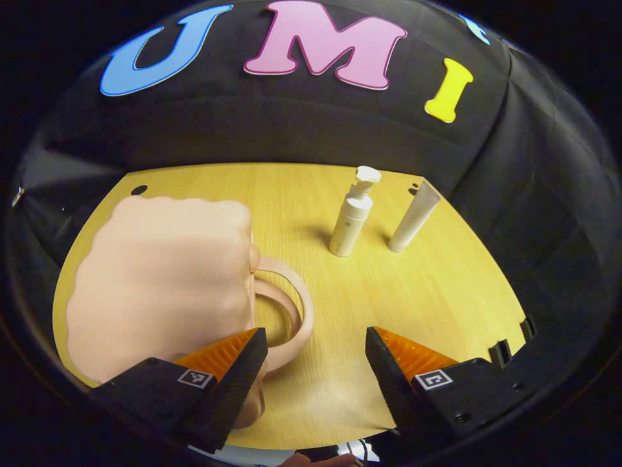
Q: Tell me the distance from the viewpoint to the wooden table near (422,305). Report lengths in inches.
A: 12.8 inches
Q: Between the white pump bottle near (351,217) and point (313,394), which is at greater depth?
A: the white pump bottle near (351,217)
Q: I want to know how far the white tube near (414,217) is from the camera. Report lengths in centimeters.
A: 35.1 centimeters
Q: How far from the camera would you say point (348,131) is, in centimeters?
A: 52.0 centimeters
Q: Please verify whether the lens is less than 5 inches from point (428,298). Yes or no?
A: no
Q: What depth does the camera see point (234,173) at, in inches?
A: 21.1 inches
